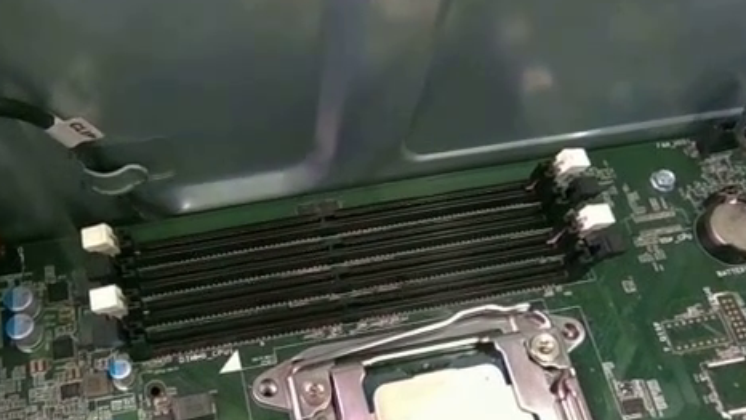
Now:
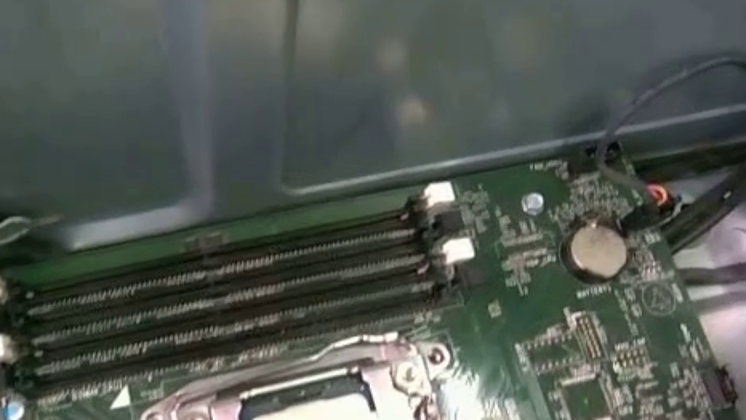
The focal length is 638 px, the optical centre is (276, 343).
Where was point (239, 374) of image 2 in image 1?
[359, 341]
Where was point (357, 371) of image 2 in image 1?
[489, 341]
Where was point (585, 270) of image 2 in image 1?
[728, 246]
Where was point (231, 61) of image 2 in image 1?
out of view
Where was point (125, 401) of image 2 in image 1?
[236, 366]
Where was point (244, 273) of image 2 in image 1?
[362, 238]
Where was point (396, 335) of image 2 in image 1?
[527, 306]
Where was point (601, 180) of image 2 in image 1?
[734, 159]
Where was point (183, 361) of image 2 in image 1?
[297, 326]
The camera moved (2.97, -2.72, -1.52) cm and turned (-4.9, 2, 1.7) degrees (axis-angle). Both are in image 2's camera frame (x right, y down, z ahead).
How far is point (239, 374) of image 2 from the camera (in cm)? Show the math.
Same point in image 1: (359, 341)
Lens distortion: small
Corrected for the turn = (359, 341) rotated by (4.9, -2, -1.7) degrees = (336, 284)
Shift in x = 336 - 239 = 97 px
Pixels from centre = 336 - 276 = 60 px
Depth = (focal length × move right - pixels from centre × move ahead) / shift = (638 × 2.97 - 60 × (-1.52)) / 97 = (1894.86 - (-91.2)) / 97 = 1986.06 / 97 = 20.5 cm
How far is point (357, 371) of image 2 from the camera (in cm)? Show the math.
Same point in image 1: (489, 341)
Lens distortion: small
Corrected for the turn = (489, 341) rotated by (4.9, -2, -1.7) degrees = (464, 281)
Shift in x = 464 - 357 = 107 px
Pixels from centre = 464 - 276 = 188 px
Depth = (focal length × move right - pixels from centre × move ahead) / shift = (638 × 2.97 - 188 × (-1.52)) / 107 = (1894.86 - (-285.76)) / 107 = 2180.62 / 107 = 20.4 cm
